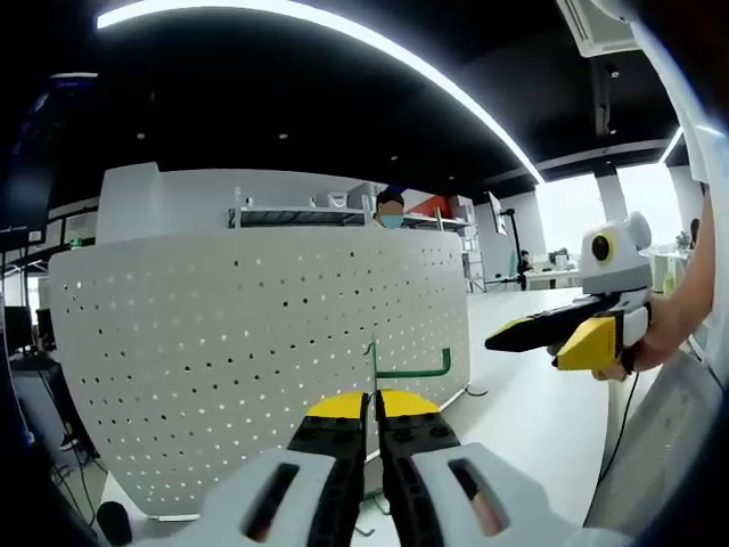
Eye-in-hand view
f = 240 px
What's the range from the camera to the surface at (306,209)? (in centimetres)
240.7 centimetres

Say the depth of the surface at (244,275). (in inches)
9.4 inches

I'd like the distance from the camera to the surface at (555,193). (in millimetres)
4018 millimetres

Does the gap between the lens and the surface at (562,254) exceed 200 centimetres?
yep

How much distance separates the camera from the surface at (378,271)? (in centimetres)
35.5 centimetres

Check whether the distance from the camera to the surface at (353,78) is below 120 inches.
yep

